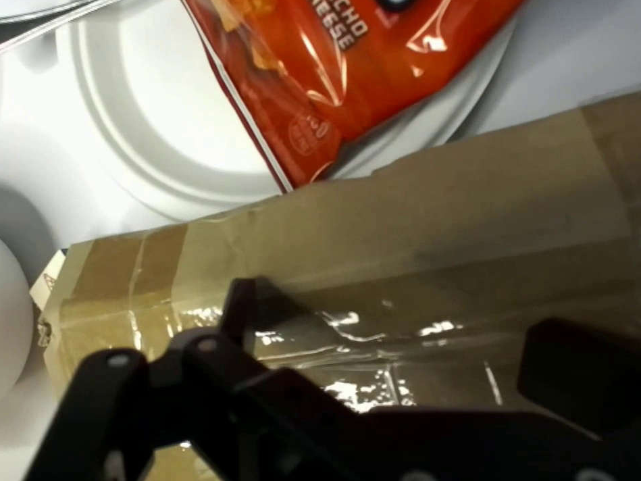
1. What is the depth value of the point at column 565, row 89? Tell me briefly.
About 19.2 centimeters.
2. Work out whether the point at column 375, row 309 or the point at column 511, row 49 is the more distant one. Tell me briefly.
The point at column 511, row 49 is further away.
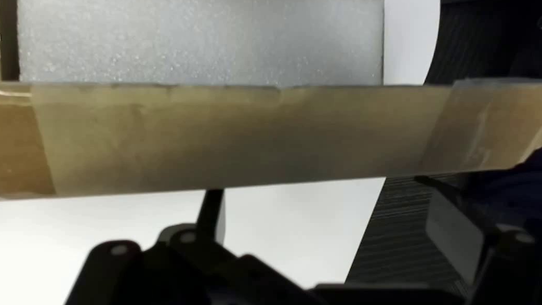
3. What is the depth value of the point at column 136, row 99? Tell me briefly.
About 11.4 centimeters.
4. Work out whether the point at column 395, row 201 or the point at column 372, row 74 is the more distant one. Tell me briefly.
The point at column 395, row 201 is further away.
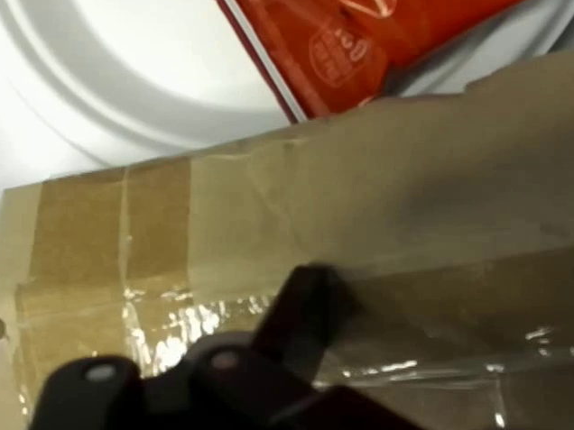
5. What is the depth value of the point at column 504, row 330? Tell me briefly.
About 13.5 centimeters.
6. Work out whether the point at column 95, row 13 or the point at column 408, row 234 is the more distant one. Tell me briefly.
The point at column 95, row 13 is further away.
